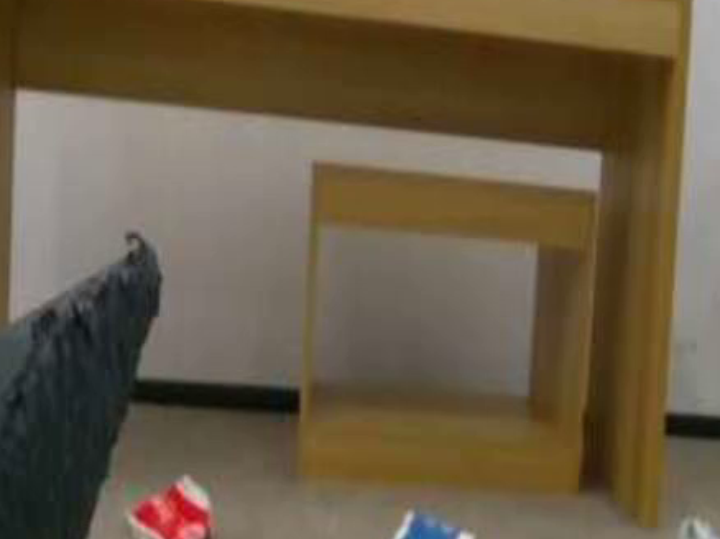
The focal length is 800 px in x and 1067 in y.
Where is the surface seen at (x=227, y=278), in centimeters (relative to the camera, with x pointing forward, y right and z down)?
(207.8, -33.4, 1.7)

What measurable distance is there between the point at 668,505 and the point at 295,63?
1064 mm

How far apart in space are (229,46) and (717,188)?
4.412 feet

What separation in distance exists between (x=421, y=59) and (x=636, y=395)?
2.350ft

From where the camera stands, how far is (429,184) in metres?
1.601

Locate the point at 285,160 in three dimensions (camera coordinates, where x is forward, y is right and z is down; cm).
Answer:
(208.7, -18.8, -21.4)

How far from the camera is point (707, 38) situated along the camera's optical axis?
2102mm

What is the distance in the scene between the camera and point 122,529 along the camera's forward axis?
52.18 inches

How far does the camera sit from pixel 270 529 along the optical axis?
1.365m

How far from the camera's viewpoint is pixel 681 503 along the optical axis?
1625 mm

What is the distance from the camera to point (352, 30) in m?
1.711

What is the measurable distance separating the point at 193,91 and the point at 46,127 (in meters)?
0.514

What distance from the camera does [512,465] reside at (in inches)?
63.82

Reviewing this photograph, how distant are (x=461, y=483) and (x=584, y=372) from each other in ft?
1.029

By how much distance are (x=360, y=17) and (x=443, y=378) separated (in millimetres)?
877

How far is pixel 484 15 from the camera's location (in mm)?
1449

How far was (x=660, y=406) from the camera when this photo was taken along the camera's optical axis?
1479 millimetres

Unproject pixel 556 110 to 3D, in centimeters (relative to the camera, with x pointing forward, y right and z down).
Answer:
(180.1, 45.6, -27.5)
